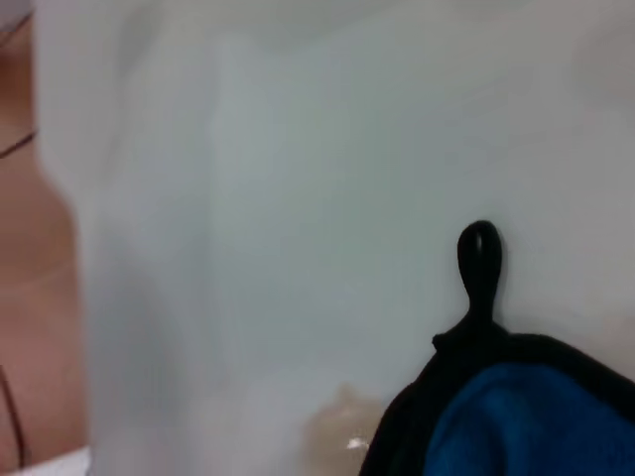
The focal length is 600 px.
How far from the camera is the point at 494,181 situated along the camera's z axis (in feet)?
0.749

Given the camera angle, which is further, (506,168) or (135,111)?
(135,111)

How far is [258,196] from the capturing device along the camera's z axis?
0.940 ft

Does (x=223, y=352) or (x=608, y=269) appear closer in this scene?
(x=608, y=269)

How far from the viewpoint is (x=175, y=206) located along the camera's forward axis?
0.312 metres

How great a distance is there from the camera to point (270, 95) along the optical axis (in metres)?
0.292

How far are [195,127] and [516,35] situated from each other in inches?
6.43

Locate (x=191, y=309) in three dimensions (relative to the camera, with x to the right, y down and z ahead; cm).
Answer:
(-6.4, 3.4, 29.3)

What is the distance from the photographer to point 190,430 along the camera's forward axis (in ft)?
0.915

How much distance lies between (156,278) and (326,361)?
11.0 cm

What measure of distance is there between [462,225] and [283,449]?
119mm

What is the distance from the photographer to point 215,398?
0.275 m

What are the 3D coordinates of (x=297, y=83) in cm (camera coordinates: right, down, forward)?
(-1.3, -7.4, 28.5)

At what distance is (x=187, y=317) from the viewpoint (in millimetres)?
293

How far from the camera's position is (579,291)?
0.205m

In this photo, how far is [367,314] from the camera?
245 mm

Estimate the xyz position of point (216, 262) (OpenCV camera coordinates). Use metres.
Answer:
(-0.052, 0.011, 0.290)

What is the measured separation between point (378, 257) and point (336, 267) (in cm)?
2.0

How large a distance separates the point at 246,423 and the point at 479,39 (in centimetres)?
18.9

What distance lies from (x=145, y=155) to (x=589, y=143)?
224mm
